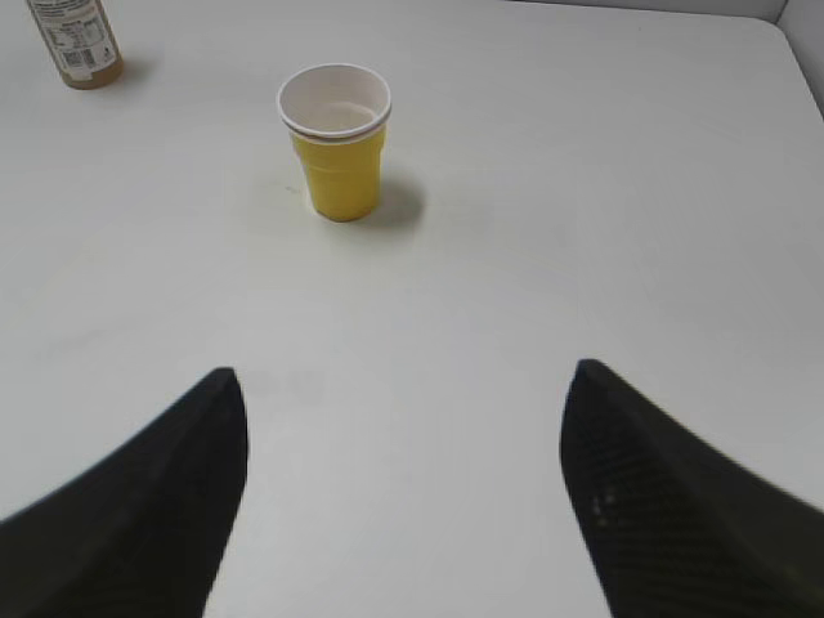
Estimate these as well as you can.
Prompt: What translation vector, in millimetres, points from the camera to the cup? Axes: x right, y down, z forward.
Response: (-54, -118, 416)

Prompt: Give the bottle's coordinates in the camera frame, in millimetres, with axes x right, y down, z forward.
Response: (-255, -190, 478)

